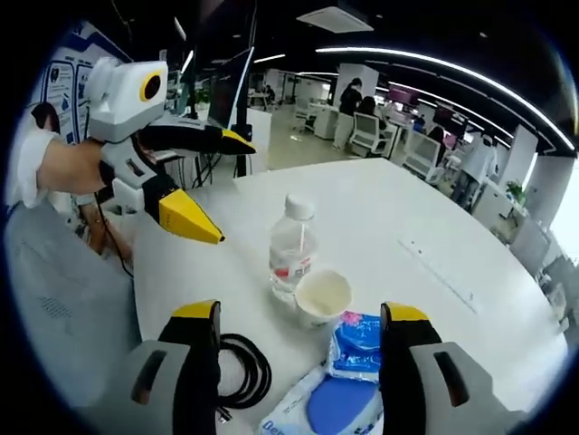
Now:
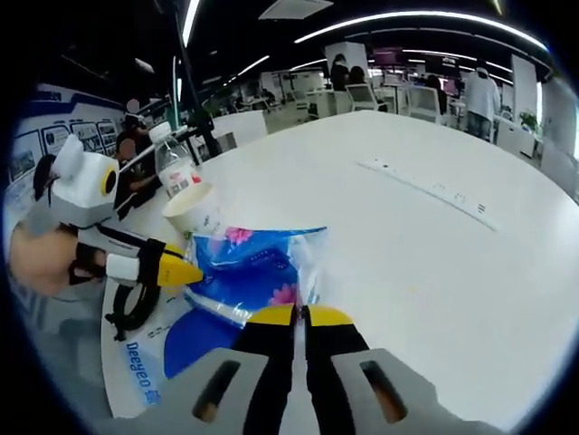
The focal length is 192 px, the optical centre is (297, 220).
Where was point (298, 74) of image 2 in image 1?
[302, 80]
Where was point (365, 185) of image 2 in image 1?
[410, 270]
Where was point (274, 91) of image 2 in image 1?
[275, 90]
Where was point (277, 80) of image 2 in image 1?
[281, 79]
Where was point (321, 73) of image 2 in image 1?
[326, 86]
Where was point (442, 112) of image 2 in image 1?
[437, 164]
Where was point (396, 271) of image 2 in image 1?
hidden
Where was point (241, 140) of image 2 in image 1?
hidden
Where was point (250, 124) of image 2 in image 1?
[255, 125]
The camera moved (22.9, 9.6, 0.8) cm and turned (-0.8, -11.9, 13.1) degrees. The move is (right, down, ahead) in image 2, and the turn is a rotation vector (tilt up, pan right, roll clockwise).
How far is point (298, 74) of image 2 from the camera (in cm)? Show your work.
Same point in image 1: (302, 80)
Lens distortion: too large to triangulate
Estimated depth ≈ 439.0 cm
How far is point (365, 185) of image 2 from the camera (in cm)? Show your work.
Same point in image 1: (410, 270)
Lens distortion: too large to triangulate
Estimated depth ≈ 29.4 cm
